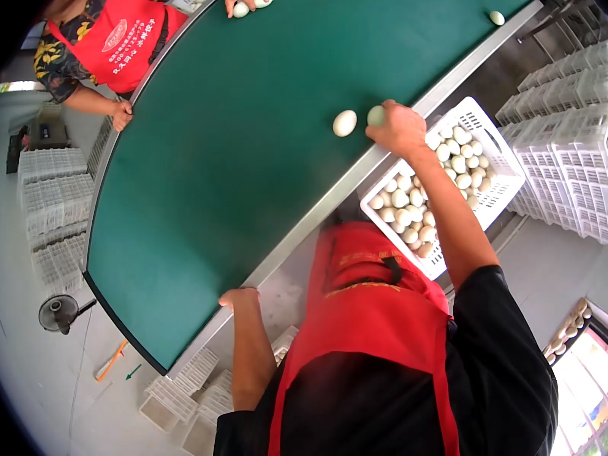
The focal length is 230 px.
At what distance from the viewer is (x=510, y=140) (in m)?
0.701

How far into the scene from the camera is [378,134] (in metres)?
0.403

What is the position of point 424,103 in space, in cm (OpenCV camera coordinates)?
(25.6, -27.5, 40.7)

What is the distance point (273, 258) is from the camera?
560 millimetres

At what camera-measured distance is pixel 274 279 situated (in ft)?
4.878

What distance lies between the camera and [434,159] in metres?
0.345

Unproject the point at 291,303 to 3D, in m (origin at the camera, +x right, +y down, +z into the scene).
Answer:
(-0.096, 0.540, 1.609)

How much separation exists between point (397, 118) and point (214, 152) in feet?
1.529

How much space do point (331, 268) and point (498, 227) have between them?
128.8 centimetres

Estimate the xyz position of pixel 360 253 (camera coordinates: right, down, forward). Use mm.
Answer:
(143, 65, 578)

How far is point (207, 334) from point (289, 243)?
450mm

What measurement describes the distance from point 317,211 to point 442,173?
0.270m

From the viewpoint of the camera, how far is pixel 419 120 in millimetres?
356

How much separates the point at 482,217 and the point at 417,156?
40.4 cm

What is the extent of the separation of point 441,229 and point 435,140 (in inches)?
15.94

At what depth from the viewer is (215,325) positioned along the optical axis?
655 mm

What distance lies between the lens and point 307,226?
1.702ft

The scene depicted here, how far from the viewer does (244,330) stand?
17.34 inches
